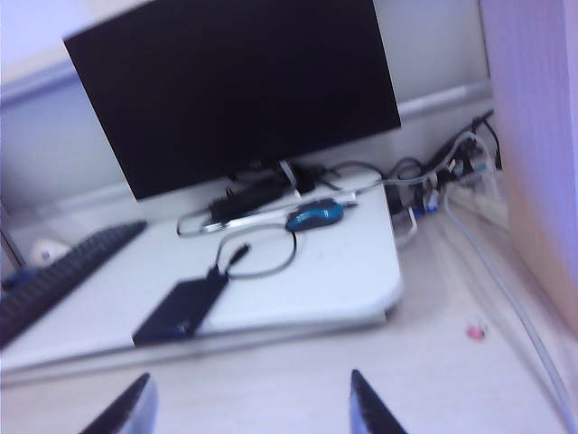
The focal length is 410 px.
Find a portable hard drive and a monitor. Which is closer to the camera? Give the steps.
Portable hard drive: pixel (181, 310), depth ≈ 50.6 cm
Monitor: pixel (234, 89), depth ≈ 72.1 cm
Comparison: 50.6 < 72.1
Closer to the camera: portable hard drive
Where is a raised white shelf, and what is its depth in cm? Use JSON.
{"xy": [361, 270], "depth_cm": 48.2}
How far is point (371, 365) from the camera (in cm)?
41.9
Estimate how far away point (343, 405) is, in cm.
38.4
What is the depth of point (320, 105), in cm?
70.6
